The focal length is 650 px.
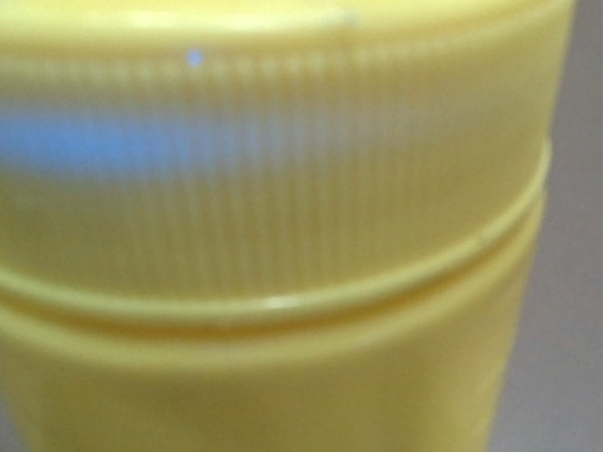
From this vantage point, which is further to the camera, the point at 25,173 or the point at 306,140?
the point at 306,140

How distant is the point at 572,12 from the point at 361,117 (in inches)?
8.69

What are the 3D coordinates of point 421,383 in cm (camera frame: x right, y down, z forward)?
(3.0, 4.0, 15.9)

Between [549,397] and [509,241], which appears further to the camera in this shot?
[509,241]

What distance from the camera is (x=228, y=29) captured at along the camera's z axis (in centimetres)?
9.5

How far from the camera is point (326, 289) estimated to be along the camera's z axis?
12.5 cm

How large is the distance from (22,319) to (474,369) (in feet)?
0.438

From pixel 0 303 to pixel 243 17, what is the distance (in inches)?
2.13

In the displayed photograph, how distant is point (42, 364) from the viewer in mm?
87

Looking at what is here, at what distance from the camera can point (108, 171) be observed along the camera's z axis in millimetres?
77

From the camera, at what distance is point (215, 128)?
8.4 cm

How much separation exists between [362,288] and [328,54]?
65 millimetres

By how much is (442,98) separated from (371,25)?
0.030m

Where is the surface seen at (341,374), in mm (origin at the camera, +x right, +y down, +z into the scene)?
(6, 22, 93)

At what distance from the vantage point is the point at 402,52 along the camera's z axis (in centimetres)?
14.7

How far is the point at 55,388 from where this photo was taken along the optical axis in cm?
8.7

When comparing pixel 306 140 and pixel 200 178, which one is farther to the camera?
pixel 306 140

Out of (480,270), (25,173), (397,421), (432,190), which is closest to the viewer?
(25,173)

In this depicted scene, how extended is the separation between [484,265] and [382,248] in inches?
1.99

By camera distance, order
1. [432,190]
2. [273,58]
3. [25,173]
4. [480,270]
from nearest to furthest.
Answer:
[25,173], [273,58], [432,190], [480,270]

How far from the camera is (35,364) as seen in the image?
0.287 ft

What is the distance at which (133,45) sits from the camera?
0.271 feet

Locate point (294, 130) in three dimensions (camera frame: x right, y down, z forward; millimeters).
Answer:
(-1, -16, 107)
